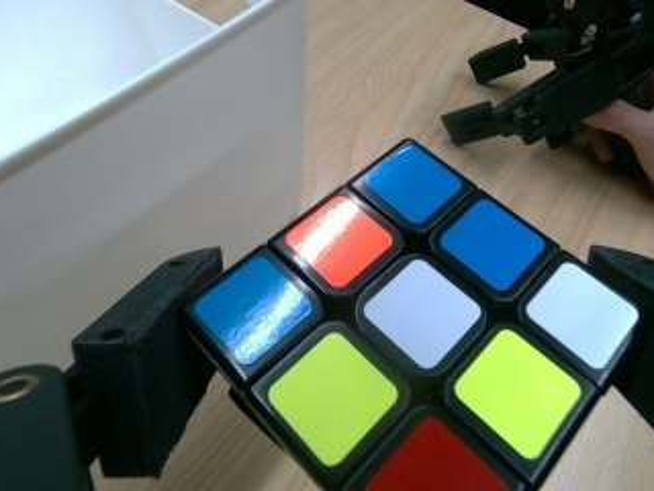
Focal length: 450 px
Point (274, 109) or the cube at (415, 316), which one's closer?
The cube at (415, 316)
Point (31, 19) is how far from the camera (cm)?
24.9 centimetres
Between point (466, 66) and the cube at (415, 316), how far is it (cm)?
36.0 centimetres
Point (266, 236) — depth (cm)?
24.1 centimetres
How far from the camera would you say point (332, 449) is (cm)?
6.4 centimetres
please estimate depth for point (172, 350)
(Unit: cm)
7.6 centimetres
For the log: distance between point (332, 449) and point (31, 19) (cm)?
28.7 centimetres
Determine whether point (289, 273) is located at a distance greater than 4 centimetres from the camera. Write 1 for yes and 0 for no.
1
